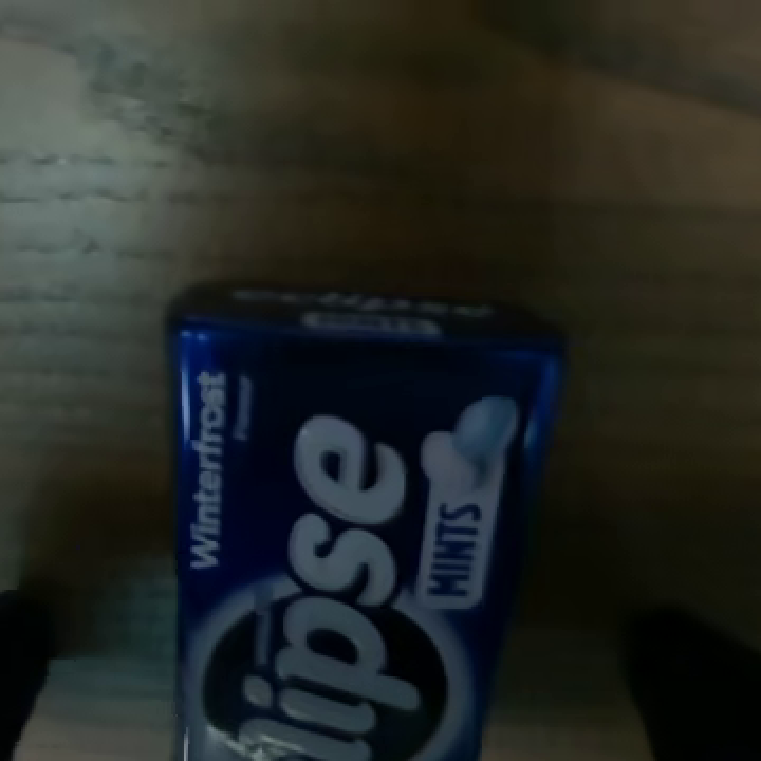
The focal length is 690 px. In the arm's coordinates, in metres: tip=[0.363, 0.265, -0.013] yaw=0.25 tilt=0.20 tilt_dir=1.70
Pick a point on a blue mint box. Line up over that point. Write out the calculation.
Blue mint box: at (358, 571)
Spot straight below the gripper: (344, 599)
Gap right in the image ≈ 0.001 m
Gap up in the image ≈ 0.019 m
Image right, in the arm's axes = (cos(yaw), sin(yaw)) = (cos(0.25), sin(0.25)) = (0.969, 0.247)
Image up, in the arm's axes = (-sin(yaw), cos(yaw)) = (-0.247, 0.969)
Move = gap right × image right + gap up × image up = 0.001 × (0.969, 0.247) + 0.019 × (-0.247, 0.969) = (-0.004, 0.019) m
New position = tip + move = (0.363, 0.265) + (-0.004, 0.019) = (0.359, 0.284) m
Distance to move = √((-0.004)² + 0.019²) = 0.019 m
Lined up before moving (within 0.02 m)? 0.019 < 0.02, so yes
